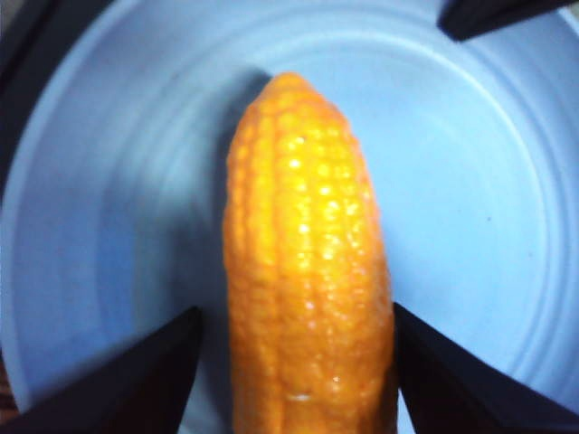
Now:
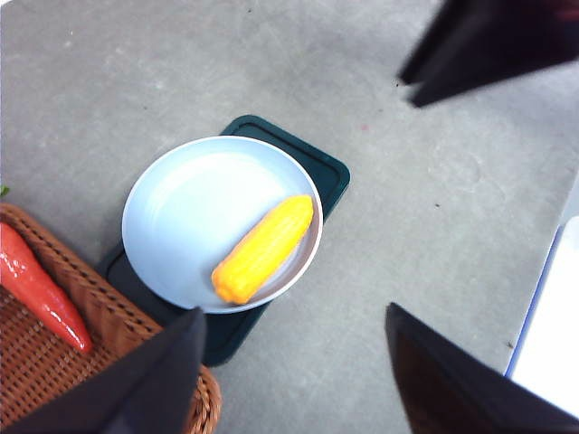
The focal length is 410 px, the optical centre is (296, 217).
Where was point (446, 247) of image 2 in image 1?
out of view
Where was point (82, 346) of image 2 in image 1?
out of view
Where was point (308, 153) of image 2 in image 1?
out of view
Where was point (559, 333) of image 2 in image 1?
out of view
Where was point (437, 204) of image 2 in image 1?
out of view
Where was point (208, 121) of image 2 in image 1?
out of view
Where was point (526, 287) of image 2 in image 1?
out of view
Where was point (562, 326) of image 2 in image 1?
out of view
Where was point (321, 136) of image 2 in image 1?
out of view
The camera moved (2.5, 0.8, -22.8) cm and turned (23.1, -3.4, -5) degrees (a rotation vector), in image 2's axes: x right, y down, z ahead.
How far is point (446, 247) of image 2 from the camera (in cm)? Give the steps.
Match in image 1: out of view, so can't triangulate
Estimated depth ~ 45.6 cm
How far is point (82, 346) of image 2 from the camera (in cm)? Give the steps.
Match in image 1: out of view, so can't triangulate
Estimated depth ~ 36.1 cm
